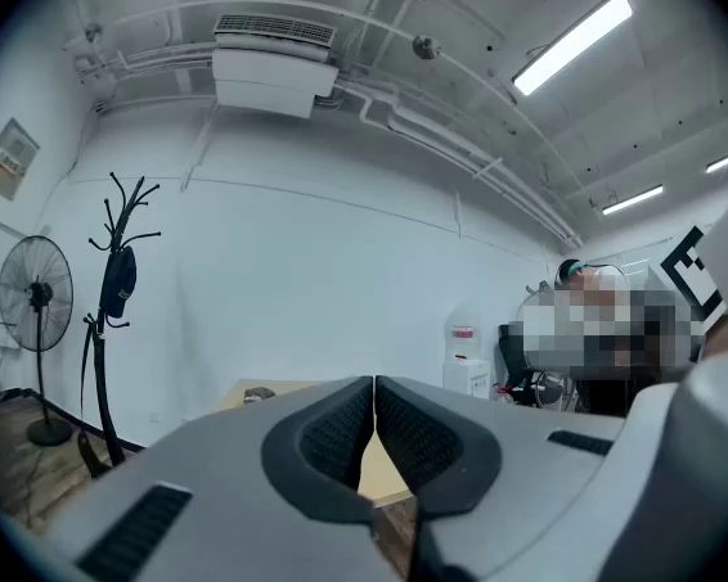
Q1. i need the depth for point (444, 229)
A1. ~86.1 in

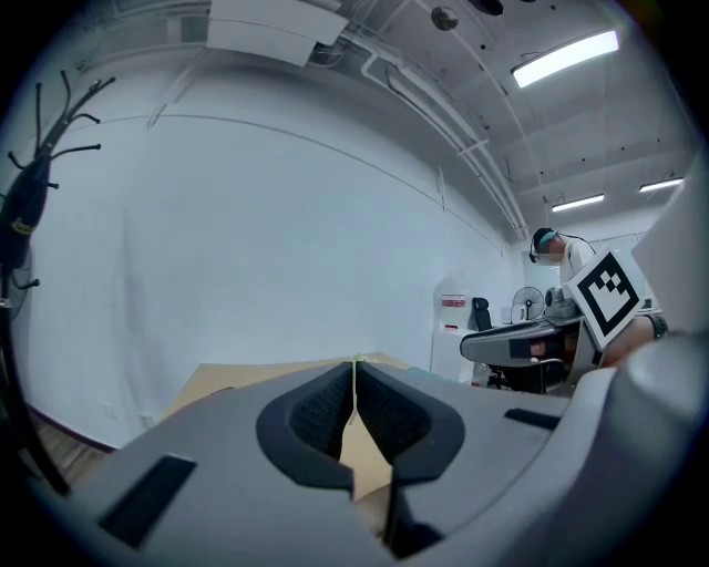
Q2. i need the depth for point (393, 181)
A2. ~58.5 in

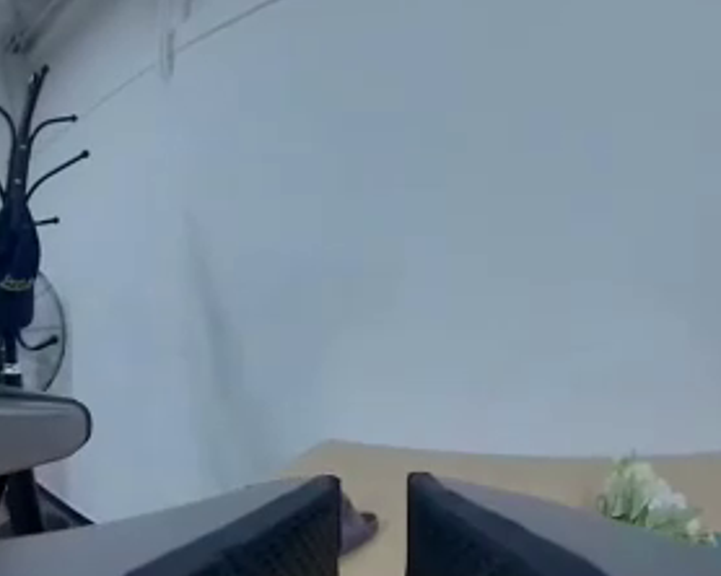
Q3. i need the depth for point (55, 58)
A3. ~88.4 in

